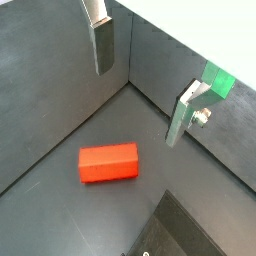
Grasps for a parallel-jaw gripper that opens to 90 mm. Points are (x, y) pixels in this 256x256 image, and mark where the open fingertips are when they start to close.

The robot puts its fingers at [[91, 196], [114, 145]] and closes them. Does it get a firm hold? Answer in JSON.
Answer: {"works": true}

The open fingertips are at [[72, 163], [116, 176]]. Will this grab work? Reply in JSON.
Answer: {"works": false, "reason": "finger_hits_object"}

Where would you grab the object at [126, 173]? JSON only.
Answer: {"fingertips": [[103, 198], [105, 143]]}

